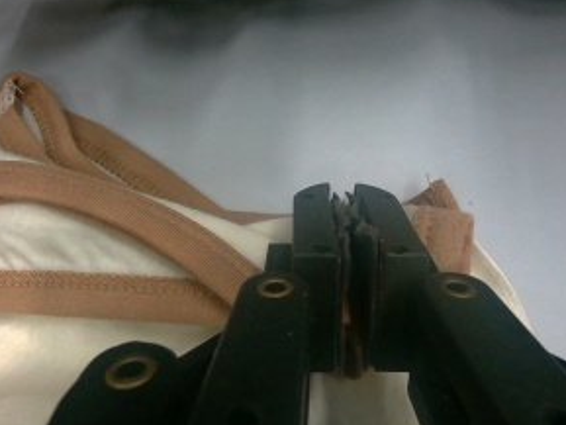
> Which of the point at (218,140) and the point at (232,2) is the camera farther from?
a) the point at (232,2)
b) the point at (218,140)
a
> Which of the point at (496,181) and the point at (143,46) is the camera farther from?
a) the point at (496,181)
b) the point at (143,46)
b
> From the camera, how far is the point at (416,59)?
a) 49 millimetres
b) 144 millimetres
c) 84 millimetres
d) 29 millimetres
b
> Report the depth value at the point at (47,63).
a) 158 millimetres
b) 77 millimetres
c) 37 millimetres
a
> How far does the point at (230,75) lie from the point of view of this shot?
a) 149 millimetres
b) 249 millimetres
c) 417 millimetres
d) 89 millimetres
a
